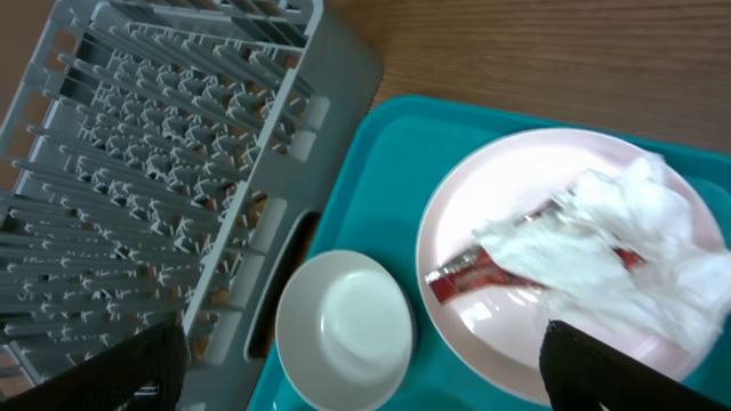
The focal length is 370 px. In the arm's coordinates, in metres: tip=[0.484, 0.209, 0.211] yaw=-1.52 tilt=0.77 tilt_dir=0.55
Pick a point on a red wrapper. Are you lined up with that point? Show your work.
Red wrapper: at (471, 274)
Where the gripper would land if lowered vertically: (479, 308)
Error right in the picture ≈ 0.000 m
Error up in the picture ≈ 0.023 m
Picture right, in the arm's axes = (cos(yaw), sin(yaw)) = (cos(-1.52), sin(-1.52)) = (0.051, -0.999)
Picture up, in the arm's axes = (-sin(yaw), cos(yaw)) = (0.999, 0.051)
Move = error right × picture right + error up × picture up = 0.000 × (0.051, -0.999) + 0.023 × (0.999, 0.051) = (0.023, 0.001) m
Target = tip + move = (0.484, 0.209) + (0.023, 0.001) = (0.507, 0.210) m
Length of the move = √(0.023² + 0.001²) = 0.023 m
Lined up (within 0.02 m)? 0.023 ≥ 0.02, so no
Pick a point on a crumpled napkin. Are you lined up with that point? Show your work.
Crumpled napkin: at (623, 247)
Where the gripper would land if lowered vertically: (479, 308)
Error right in the picture ≈ 0.092 m
Error up in the picture ≈ 0.038 m
Picture right, in the arm's axes = (cos(yaw), sin(yaw)) = (cos(-1.52), sin(-1.52)) = (0.051, -0.999)
Picture up, in the arm's axes = (-sin(yaw), cos(yaw)) = (0.999, 0.051)
Move = error right × picture right + error up × picture up = 0.092 × (0.051, -0.999) + 0.038 × (0.999, 0.051) = (0.043, -0.090) m
Target = tip + move = (0.484, 0.209) + (0.043, -0.090) = (0.527, 0.119) m
Length of the move = √(0.043² + (-0.090)²) = 0.100 m
Lined up (within 0.02 m)? 0.100 ≥ 0.02, so no
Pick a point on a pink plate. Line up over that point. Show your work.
Pink plate: at (480, 206)
Where the gripper would land if lowered vertically: (479, 308)
Error right in the picture ≈ 0.006 m
Error up in the picture ≈ 0.078 m
Picture right, in the arm's axes = (cos(yaw), sin(yaw)) = (cos(-1.52), sin(-1.52)) = (0.051, -0.999)
Picture up, in the arm's axes = (-sin(yaw), cos(yaw)) = (0.999, 0.051)
Move = error right × picture right + error up × picture up = 0.006 × (0.051, -0.999) + 0.078 × (0.999, 0.051) = (0.078, -0.002) m
Target = tip + move = (0.484, 0.209) + (0.078, -0.002) = (0.562, 0.207) m
Length of the move = √(0.078² + (-0.002)²) = 0.078 m
Already lined up (within 0.02 m)? 0.078 ≥ 0.02, so no
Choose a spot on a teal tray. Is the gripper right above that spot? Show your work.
Teal tray: at (383, 148)
Where the gripper would land if lowered vertically: (479, 308)
Error right in the picture ≈ -0.080 m
Error up in the picture ≈ 0.142 m
Picture right, in the arm's axes = (cos(yaw), sin(yaw)) = (cos(-1.52), sin(-1.52)) = (0.051, -0.999)
Picture up, in the arm's axes = (-sin(yaw), cos(yaw)) = (0.999, 0.051)
Move = error right × picture right + error up × picture up = -0.080 × (0.051, -0.999) + 0.142 × (0.999, 0.051) = (0.138, 0.087) m
Target = tip + move = (0.484, 0.209) + (0.138, 0.087) = (0.622, 0.296) m
Length of the move = √(0.138² + 0.087²) = 0.163 m
Lined up (within 0.02 m)? 0.163 ≥ 0.02, so no
